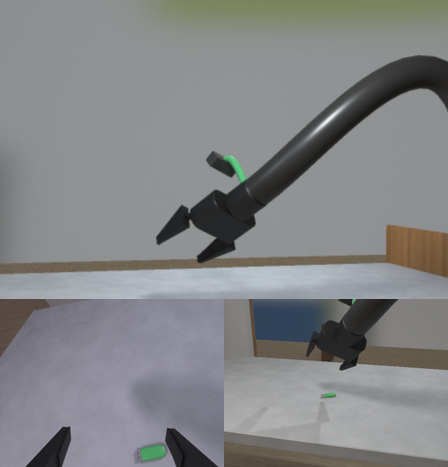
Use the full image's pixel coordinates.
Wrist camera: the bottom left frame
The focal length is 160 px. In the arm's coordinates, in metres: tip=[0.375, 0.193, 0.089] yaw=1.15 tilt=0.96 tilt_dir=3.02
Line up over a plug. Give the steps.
Plug: pixel (150, 453)
Going straight down, the gripper lands at: (141, 449)
Offset right in the image ≈ 0.013 m
Offset up in the image ≈ -0.005 m
Image right, in the arm's axes = (cos(yaw), sin(yaw)) = (cos(1.15), sin(1.15)) = (0.408, 0.913)
Image up, in the arm's axes = (-sin(yaw), cos(yaw)) = (-0.913, 0.408)
Move = offset right · image right + offset up · image up = 0.013 · (0.408, 0.913) + (-0.005) · (-0.913, 0.408) = (0.010, 0.010) m
New position = tip + move = (0.375, 0.193) + (0.010, 0.010) = (0.385, 0.203) m
Distance to move = √(0.010² + 0.010²) = 0.014 m
Lined up before the move (within 0.02 m)? 0.014 < 0.02, so yes
